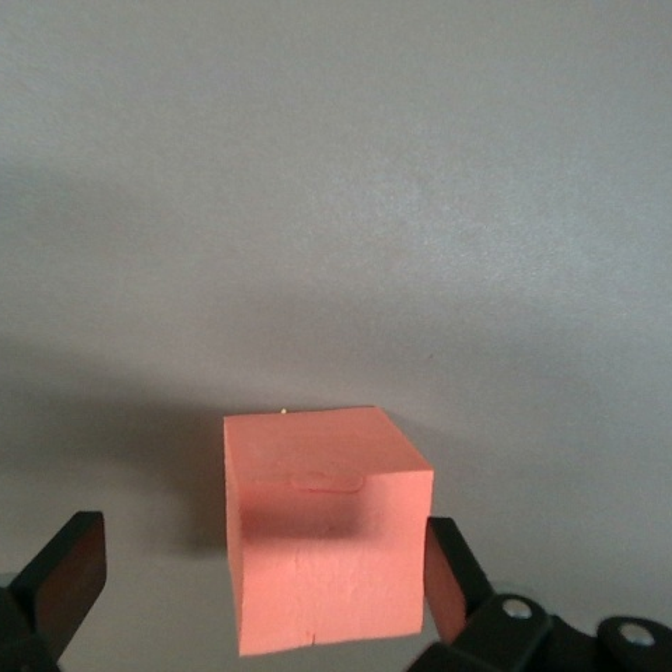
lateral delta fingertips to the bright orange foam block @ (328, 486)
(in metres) Roughly 0.019 m right for the bright orange foam block @ (328, 486).
